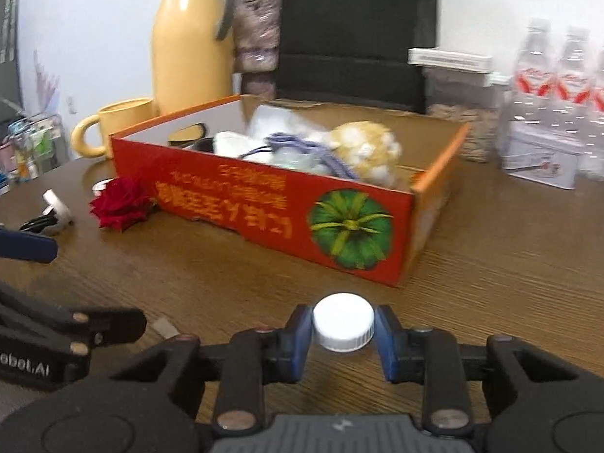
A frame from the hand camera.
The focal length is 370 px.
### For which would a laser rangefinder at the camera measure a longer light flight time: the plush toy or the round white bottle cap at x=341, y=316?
The plush toy.

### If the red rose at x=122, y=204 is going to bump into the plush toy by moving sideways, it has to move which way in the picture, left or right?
Right.

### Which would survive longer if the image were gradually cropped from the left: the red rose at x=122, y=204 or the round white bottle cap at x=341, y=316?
The round white bottle cap.

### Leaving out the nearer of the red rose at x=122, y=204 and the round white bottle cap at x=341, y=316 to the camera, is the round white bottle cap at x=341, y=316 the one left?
No.

